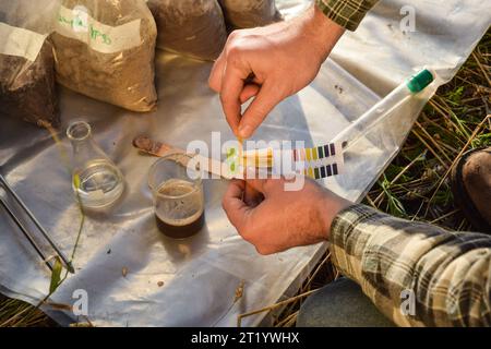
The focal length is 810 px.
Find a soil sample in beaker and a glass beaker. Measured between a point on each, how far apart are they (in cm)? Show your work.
Soil sample in beaker: pixel (179, 208), depth ≈ 103.5 cm
Glass beaker: pixel (93, 170), depth ≈ 109.7 cm
Offset in the image plane ≈ 13.1 cm
Depth offset = 109.7 - 103.5 = 6.2 cm
Total distance = √(offset in the image plane² + depth offset²) = √(13.1² + 6.2²) = 14.5 cm
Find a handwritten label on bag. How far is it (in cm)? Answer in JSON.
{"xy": [97, 31], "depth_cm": 108.9}
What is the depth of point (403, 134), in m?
1.162
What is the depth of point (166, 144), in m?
1.138
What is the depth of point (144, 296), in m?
0.996
